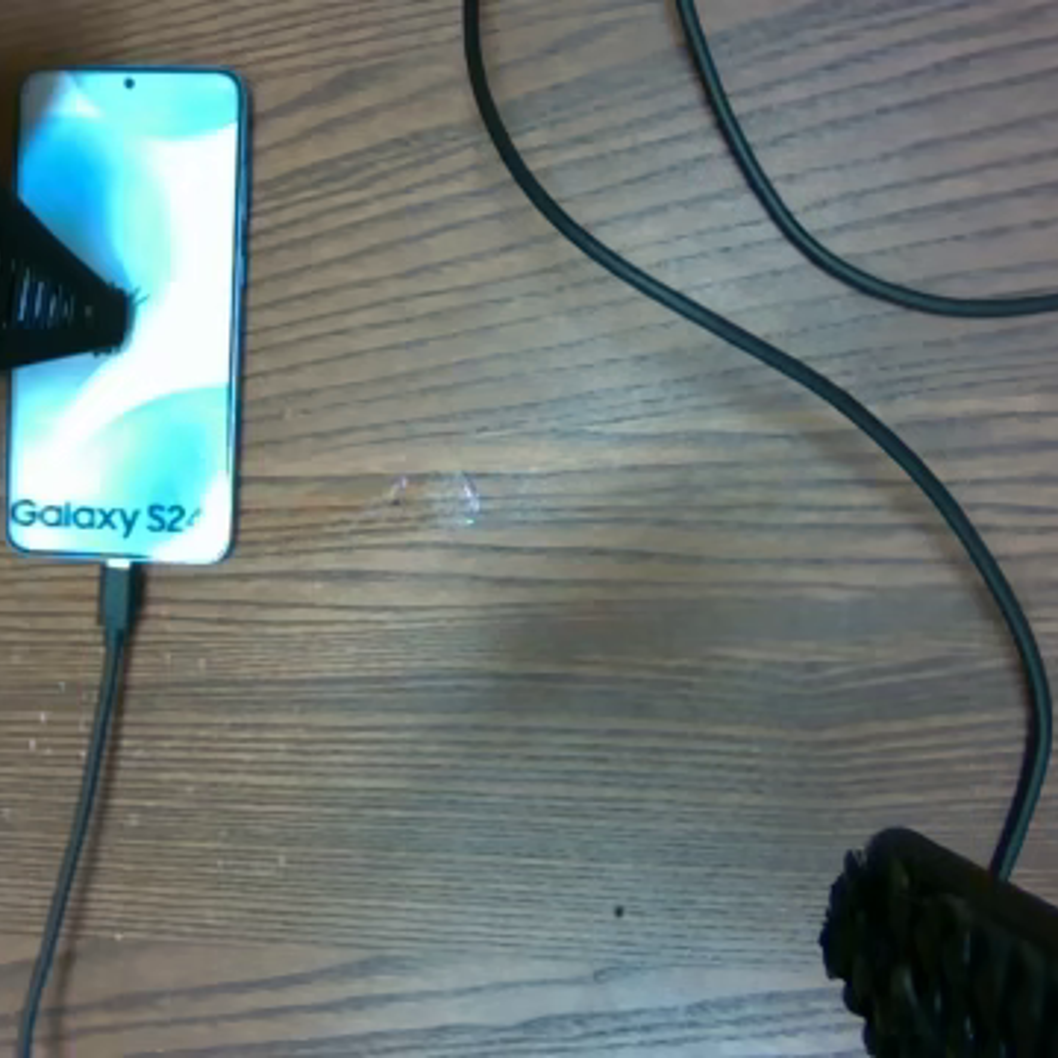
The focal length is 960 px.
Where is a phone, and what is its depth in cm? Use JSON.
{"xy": [133, 133], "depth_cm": 30.9}
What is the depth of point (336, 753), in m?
0.308
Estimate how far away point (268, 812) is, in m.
0.314
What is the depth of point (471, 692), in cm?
29.7
